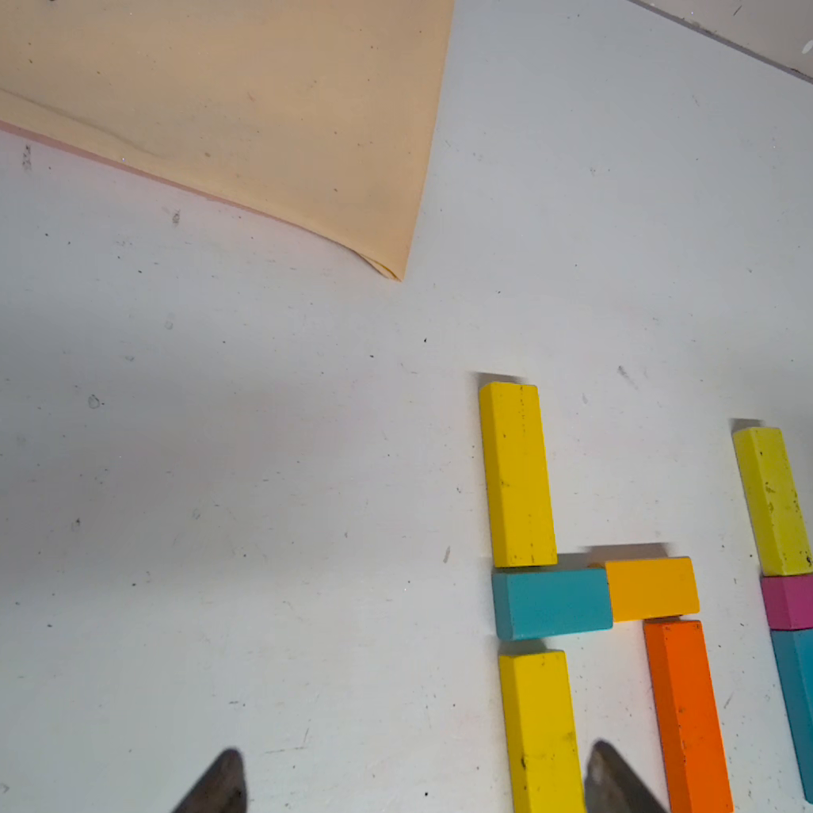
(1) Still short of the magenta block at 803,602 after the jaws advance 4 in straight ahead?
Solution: Yes
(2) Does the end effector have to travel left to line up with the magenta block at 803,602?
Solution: No
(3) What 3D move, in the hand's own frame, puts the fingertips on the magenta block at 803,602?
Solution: 9.4 in to the right, then 5.0 in down, then 7.5 in forward
